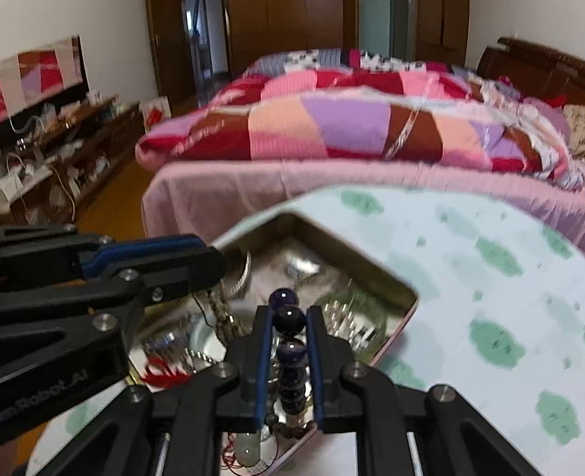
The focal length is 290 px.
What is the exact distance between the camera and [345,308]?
20.1 cm

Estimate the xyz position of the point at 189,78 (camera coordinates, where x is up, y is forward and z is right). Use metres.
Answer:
(2.182, 3.332, -1.391)

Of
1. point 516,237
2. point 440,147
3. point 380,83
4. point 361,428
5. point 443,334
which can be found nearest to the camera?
point 361,428

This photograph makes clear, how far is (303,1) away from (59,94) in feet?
7.888

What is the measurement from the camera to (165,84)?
2.815 metres

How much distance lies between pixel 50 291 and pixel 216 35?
4.692 meters

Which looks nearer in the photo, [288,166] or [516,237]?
[516,237]

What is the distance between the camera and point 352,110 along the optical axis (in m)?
0.752

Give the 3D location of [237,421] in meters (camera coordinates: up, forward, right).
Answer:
(-0.049, 0.065, -0.014)

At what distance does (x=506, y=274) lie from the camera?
0.256 meters

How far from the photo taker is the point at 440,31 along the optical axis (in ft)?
7.256

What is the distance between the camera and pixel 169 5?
2419 mm

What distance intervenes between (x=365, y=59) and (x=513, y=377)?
199.3 cm

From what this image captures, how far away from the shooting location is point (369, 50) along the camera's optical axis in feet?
10.116

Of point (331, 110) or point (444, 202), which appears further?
point (331, 110)

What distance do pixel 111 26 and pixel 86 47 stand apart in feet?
1.472

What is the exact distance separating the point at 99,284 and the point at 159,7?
3.707 meters

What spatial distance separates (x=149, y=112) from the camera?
2.375 metres

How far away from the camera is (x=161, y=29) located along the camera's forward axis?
2432 millimetres

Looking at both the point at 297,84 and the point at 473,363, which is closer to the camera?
the point at 473,363

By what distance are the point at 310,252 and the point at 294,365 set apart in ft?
0.569

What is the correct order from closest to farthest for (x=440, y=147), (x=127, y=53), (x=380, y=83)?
(x=440, y=147)
(x=380, y=83)
(x=127, y=53)

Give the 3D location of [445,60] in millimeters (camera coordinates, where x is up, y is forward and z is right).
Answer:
(1984, 2444, 1717)
